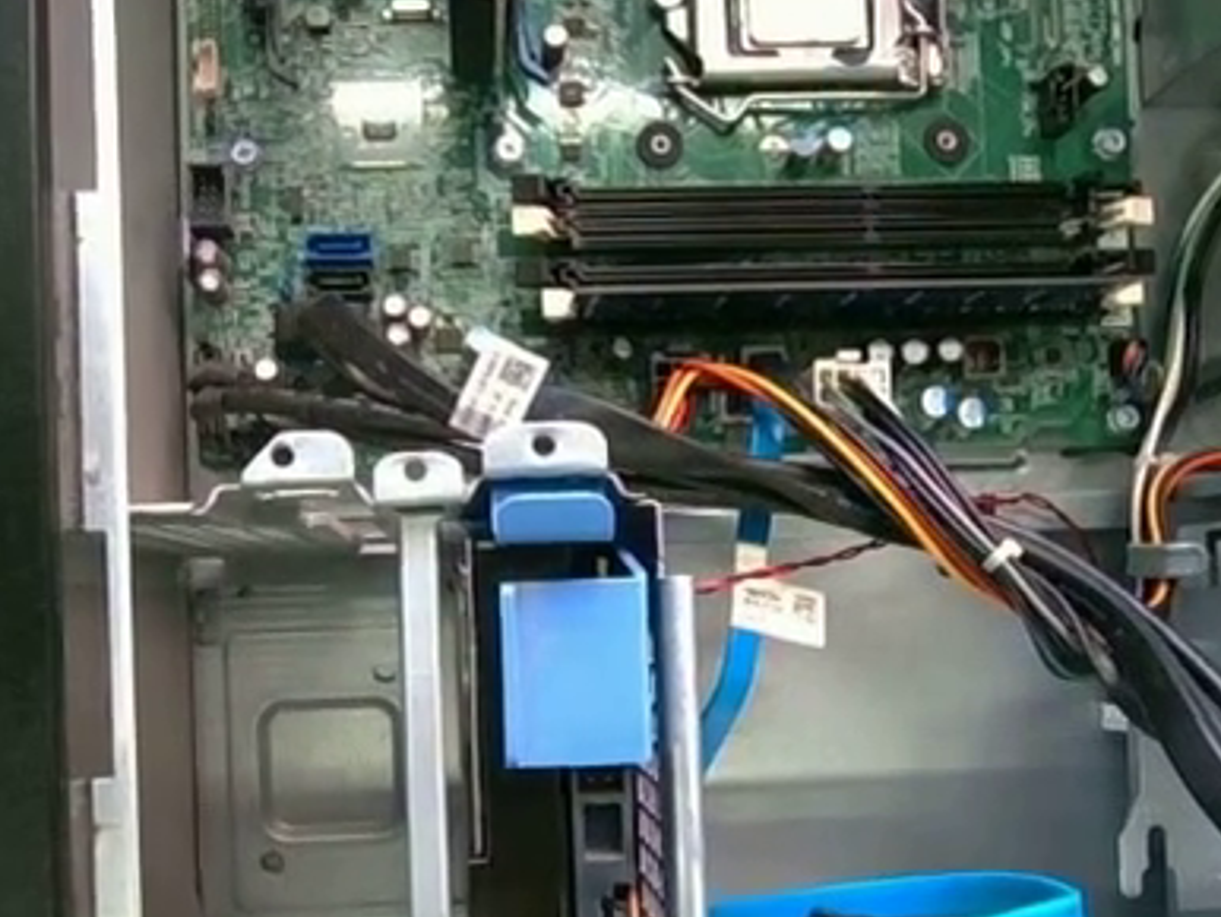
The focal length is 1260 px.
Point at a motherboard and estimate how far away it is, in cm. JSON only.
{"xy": [621, 90], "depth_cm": 31.8}
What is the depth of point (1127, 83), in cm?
32.6
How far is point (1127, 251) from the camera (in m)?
0.307
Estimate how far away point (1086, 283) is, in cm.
29.2
